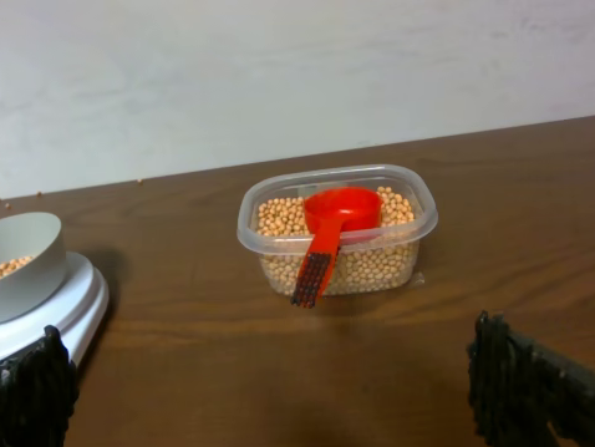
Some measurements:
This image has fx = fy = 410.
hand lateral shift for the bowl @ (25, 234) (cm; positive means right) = -23.5
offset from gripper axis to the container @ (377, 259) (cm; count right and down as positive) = +9.0, +8.7
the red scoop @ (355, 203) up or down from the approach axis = down
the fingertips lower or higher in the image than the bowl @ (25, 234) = lower
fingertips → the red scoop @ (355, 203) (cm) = 26.7
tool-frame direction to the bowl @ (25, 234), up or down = down
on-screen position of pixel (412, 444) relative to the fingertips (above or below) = below
